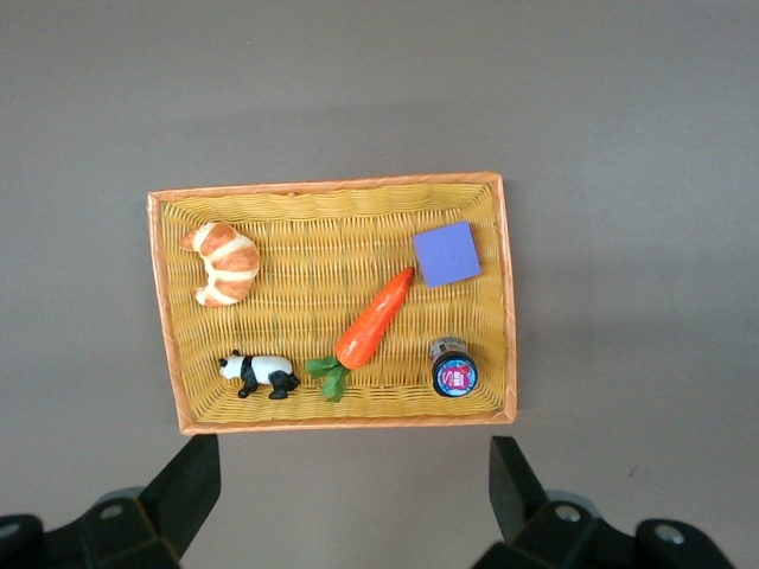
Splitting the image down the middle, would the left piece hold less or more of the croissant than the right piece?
more

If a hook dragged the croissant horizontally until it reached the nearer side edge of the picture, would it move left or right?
left

